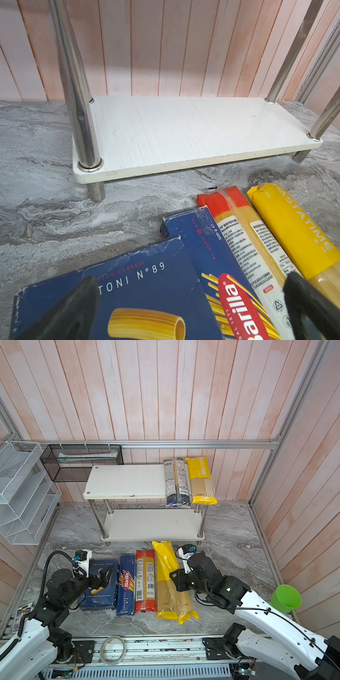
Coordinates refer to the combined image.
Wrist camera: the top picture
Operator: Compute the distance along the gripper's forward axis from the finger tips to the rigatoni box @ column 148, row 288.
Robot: 4.9 centimeters.
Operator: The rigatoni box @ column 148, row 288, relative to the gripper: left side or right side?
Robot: Left.
